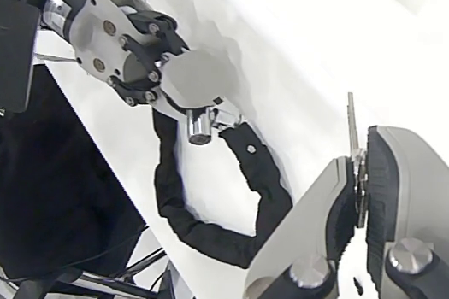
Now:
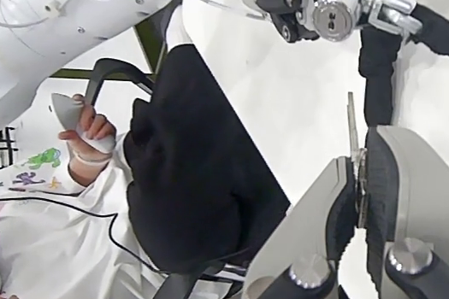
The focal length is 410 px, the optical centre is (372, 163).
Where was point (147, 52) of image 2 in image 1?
hidden
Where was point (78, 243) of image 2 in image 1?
out of view
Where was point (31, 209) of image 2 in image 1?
out of view
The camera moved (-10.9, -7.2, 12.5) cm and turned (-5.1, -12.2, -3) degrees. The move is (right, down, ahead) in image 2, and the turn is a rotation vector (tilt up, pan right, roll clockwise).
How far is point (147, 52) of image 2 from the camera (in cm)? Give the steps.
In image 1: hidden, so can't triangulate
Estimated depth: about 107.2 cm
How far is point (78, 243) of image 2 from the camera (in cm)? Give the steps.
In image 1: out of view, so can't triangulate
Estimated depth: about 71.2 cm
